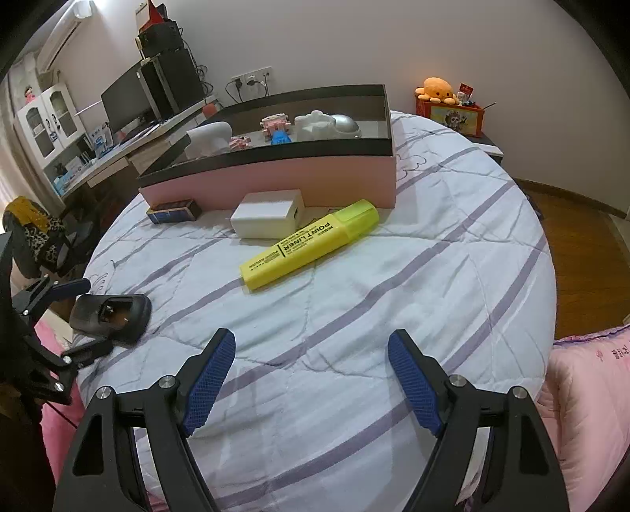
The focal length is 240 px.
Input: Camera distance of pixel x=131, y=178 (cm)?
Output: 165.7 centimetres
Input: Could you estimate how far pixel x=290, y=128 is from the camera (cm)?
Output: 33.4 centimetres
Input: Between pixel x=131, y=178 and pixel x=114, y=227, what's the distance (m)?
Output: 2.058 metres
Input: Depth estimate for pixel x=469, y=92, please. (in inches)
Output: 31.6 inches
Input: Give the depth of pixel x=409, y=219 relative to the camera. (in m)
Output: 0.168 metres
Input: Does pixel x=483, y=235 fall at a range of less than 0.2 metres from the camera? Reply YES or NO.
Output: YES
